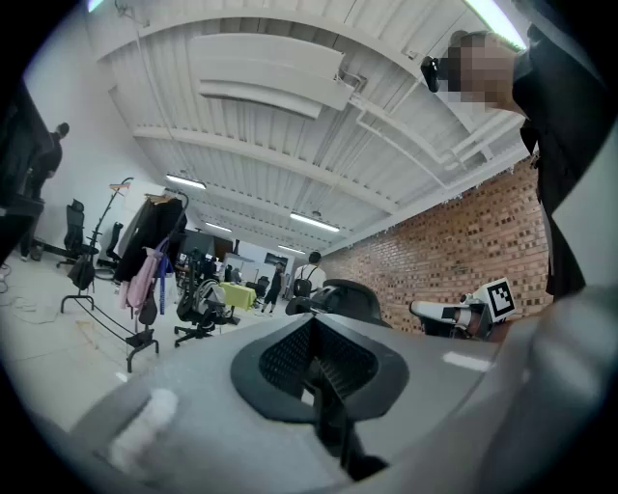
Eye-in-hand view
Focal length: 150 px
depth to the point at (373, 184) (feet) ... 7.3
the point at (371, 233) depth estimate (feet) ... 9.8
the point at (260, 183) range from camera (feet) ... 9.2
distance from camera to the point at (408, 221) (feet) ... 6.8
